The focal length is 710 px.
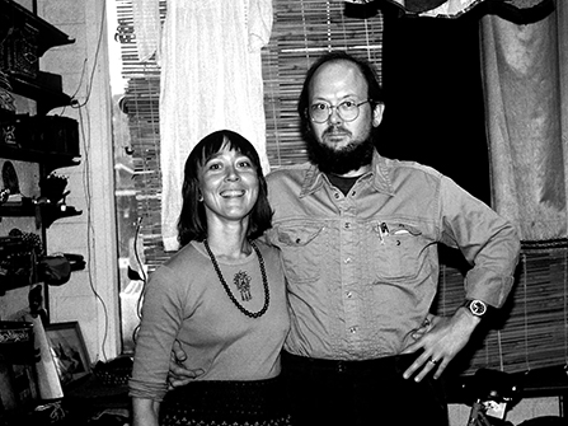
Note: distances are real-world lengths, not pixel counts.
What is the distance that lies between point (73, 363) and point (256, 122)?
133cm

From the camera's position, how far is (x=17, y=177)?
9.95 feet

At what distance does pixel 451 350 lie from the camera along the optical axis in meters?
1.94

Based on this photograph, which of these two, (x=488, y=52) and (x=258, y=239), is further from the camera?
(x=488, y=52)

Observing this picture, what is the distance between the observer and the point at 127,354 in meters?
3.56

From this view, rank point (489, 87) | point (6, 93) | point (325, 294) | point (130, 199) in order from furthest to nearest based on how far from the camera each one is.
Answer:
point (130, 199)
point (489, 87)
point (6, 93)
point (325, 294)

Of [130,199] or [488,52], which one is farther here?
[130,199]

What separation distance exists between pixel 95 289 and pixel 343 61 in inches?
77.3

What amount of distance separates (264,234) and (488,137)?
4.27 feet

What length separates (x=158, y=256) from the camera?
3351 mm

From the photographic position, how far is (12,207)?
270 centimetres

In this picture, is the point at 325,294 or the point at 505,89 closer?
the point at 325,294

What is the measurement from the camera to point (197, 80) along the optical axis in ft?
10.1

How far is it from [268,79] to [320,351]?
1.68 meters

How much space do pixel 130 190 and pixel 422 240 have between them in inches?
75.0

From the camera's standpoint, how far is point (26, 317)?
9.74ft

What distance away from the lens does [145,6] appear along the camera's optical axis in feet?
10.2

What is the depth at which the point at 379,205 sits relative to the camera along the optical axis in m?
2.09

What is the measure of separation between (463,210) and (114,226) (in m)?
1.99

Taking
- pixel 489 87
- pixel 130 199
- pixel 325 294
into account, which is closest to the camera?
pixel 325 294

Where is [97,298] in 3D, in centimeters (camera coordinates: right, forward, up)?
(-91, 349, -41)

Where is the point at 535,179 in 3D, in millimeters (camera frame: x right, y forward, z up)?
(1074, 2962, 141)

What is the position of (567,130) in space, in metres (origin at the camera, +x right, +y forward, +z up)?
(1.23, 3.00, 0.36)
